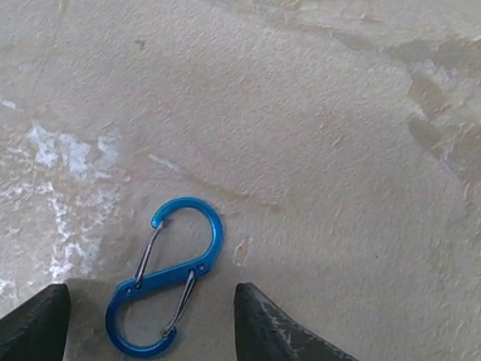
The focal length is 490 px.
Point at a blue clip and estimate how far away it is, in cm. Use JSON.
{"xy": [135, 289], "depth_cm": 15.0}
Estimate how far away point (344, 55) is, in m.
0.155
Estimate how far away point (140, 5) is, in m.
0.155
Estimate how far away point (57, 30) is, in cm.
15.5
